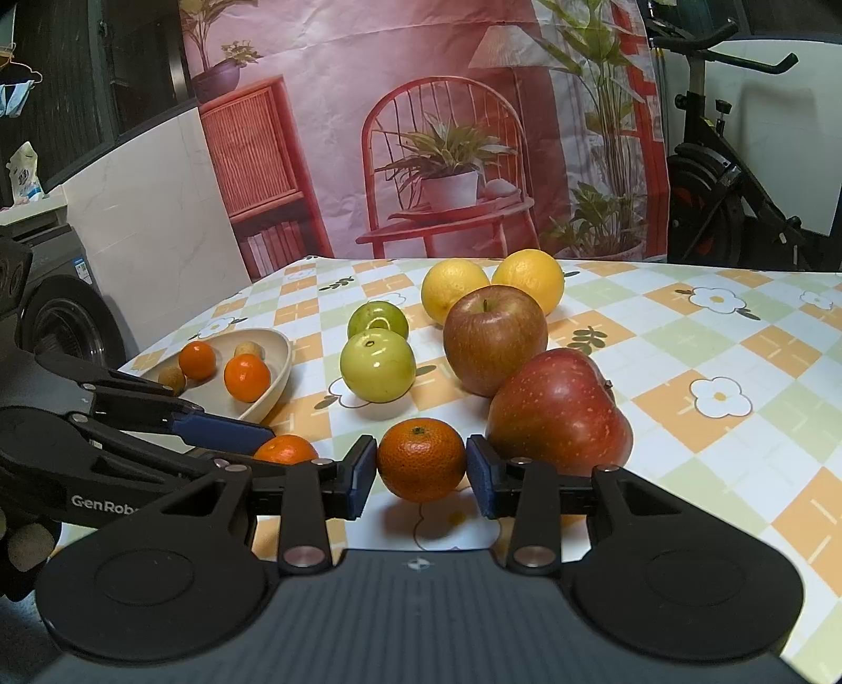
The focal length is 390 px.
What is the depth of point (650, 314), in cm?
27.7
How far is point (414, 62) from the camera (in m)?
0.738
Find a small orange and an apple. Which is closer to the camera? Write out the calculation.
Small orange: at (422, 452), depth ≈ 13.6 cm
Apple: at (495, 329), depth ≈ 20.7 cm
Compare the depths: 13.6 < 20.7
Answer: small orange
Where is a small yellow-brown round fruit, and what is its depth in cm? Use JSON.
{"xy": [171, 376], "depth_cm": 30.9}
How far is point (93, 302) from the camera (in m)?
0.927
